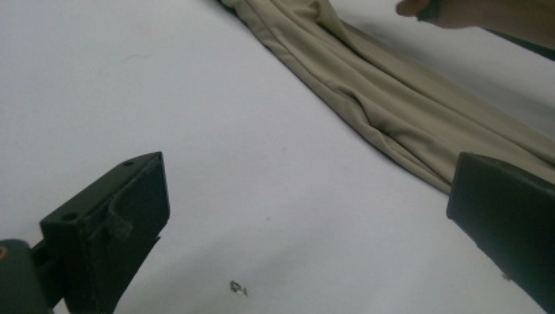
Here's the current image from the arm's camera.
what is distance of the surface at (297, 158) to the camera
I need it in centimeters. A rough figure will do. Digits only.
18
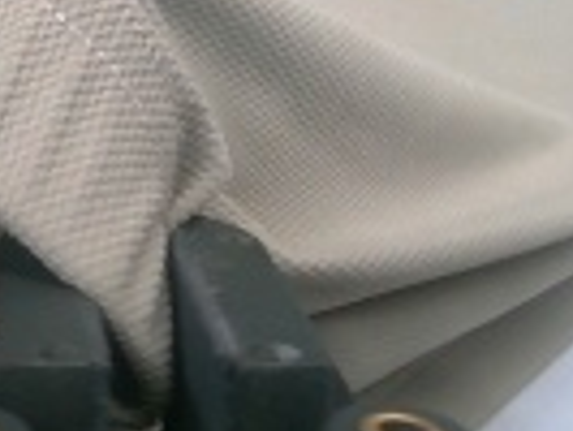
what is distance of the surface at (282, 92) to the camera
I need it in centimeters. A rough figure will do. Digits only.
14
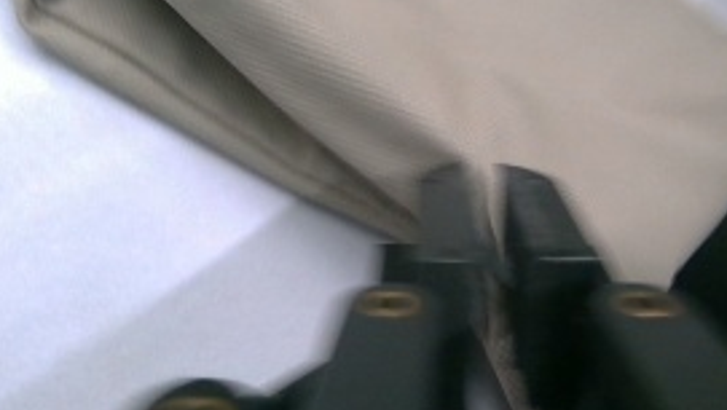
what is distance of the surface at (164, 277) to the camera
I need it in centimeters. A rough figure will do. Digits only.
13
